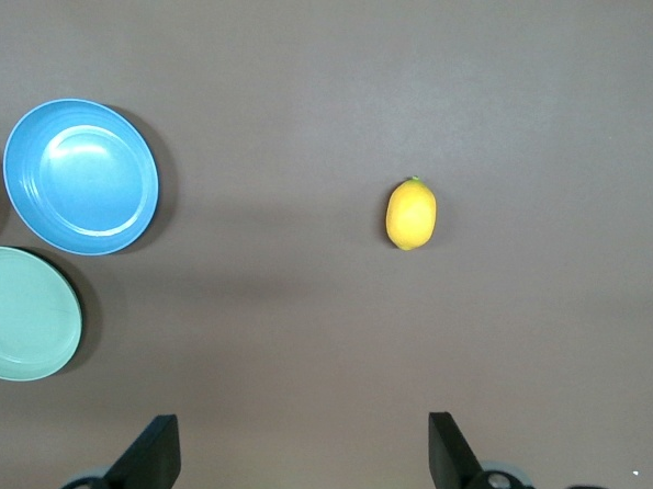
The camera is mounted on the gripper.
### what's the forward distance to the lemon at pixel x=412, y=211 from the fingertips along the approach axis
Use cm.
36.2 centimetres

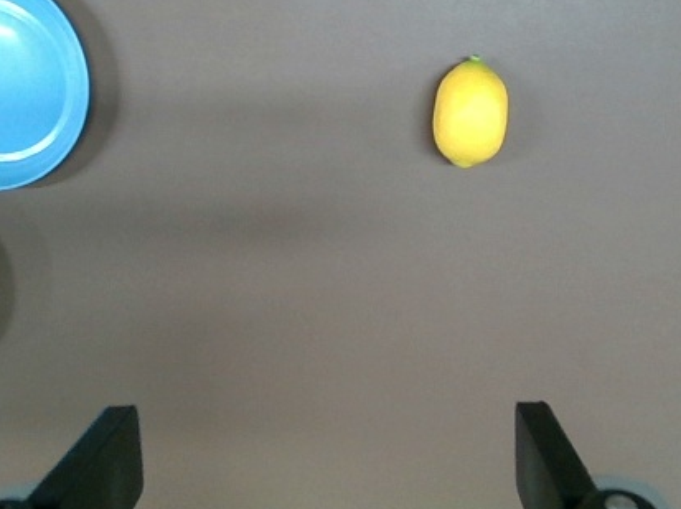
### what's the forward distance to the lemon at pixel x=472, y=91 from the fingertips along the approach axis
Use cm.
36.0 centimetres

